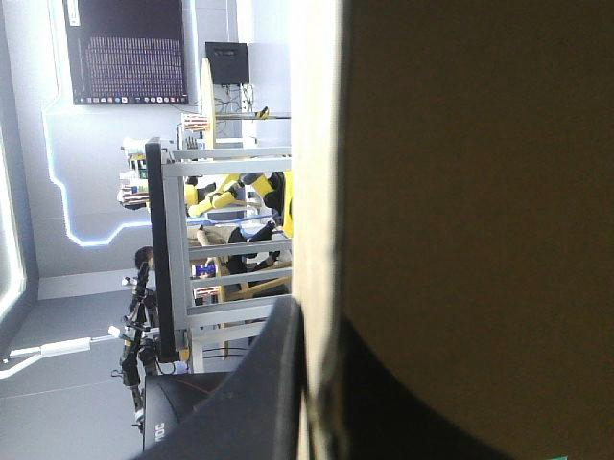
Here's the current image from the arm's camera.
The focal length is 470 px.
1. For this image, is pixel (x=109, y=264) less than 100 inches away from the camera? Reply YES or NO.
NO
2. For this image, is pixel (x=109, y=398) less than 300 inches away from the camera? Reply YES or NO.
YES
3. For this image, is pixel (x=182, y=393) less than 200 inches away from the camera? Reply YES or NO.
YES
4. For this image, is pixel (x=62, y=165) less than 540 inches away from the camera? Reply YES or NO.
YES
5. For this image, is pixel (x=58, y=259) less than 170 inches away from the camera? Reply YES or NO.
NO
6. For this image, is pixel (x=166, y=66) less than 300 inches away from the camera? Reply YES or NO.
YES
